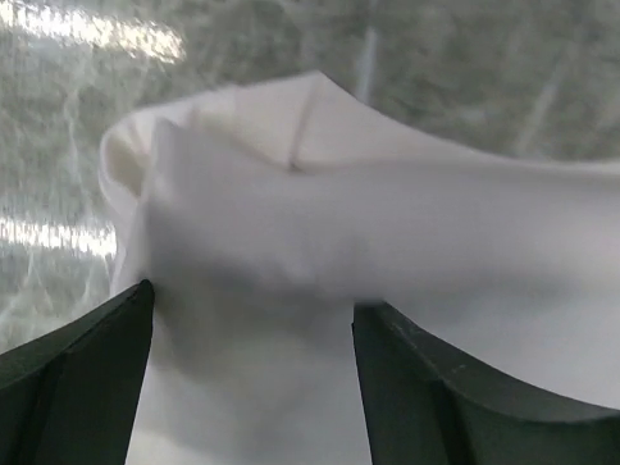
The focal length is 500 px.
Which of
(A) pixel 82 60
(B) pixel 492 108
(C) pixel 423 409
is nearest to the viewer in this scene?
(C) pixel 423 409

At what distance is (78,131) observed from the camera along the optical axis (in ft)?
0.500

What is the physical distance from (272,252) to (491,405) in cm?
9.3

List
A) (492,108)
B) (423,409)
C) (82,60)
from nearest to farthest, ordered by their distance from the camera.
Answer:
(423,409) → (82,60) → (492,108)

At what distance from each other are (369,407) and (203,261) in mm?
64

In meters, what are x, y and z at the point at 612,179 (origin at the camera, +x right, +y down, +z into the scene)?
(0.101, -0.017, 0.174)

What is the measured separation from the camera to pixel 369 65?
0.524 feet

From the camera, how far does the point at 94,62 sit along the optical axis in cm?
14.7

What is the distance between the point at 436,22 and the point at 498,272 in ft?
0.265

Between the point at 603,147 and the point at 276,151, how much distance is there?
4.55 inches

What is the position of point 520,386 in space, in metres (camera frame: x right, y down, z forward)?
(0.034, 0.025, 0.083)

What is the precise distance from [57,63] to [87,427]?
10.7 cm

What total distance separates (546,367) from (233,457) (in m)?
0.112

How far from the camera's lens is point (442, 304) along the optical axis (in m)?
0.165

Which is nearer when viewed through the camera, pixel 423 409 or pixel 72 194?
pixel 423 409

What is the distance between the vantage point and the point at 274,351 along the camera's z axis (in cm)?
16.3

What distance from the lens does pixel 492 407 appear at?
6.5 cm

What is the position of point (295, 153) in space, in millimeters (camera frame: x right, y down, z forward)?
(-5, -25, 159)

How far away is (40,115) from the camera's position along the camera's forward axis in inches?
5.87

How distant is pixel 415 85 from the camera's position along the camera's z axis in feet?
0.539

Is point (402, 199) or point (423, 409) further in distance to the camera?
point (402, 199)

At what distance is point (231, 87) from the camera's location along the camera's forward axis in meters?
0.155
